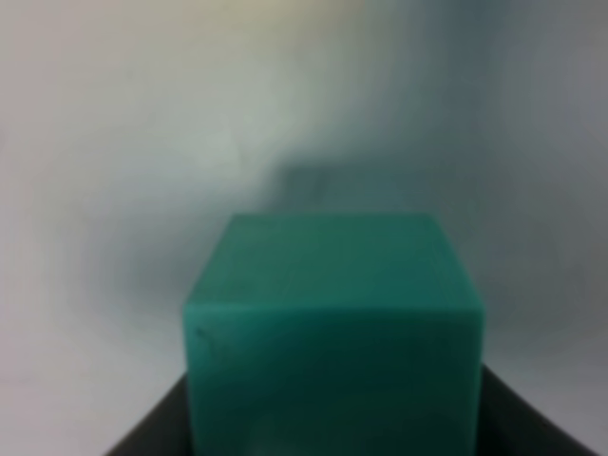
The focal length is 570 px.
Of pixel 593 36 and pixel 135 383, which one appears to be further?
pixel 135 383

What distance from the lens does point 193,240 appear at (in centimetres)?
15.8

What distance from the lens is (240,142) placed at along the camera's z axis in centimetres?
15.0

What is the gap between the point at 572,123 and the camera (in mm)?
141

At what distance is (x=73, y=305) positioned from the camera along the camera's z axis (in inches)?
6.52

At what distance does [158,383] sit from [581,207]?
12.6 centimetres

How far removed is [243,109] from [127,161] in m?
0.04

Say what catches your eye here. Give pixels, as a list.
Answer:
- teal cube (332, 332)

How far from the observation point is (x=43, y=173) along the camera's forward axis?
0.518 feet

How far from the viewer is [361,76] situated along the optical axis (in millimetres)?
144

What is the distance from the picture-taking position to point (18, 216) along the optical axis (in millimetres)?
161

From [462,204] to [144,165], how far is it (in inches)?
3.33

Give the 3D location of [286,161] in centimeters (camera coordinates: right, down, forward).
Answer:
(-0.4, -1.9, 15.0)

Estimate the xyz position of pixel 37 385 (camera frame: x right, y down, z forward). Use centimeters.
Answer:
(-7.9, 4.6, 17.3)

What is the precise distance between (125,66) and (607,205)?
127 millimetres

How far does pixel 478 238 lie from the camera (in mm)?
150
